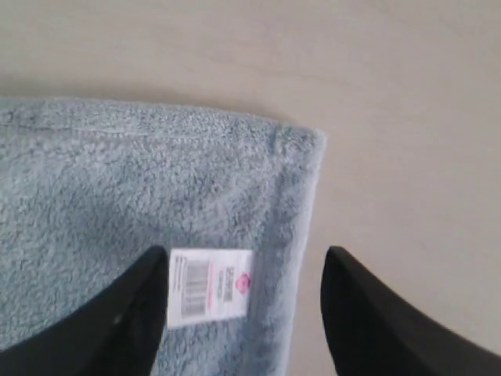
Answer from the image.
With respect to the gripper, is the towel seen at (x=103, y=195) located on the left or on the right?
left

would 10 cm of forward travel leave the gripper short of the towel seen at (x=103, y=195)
no

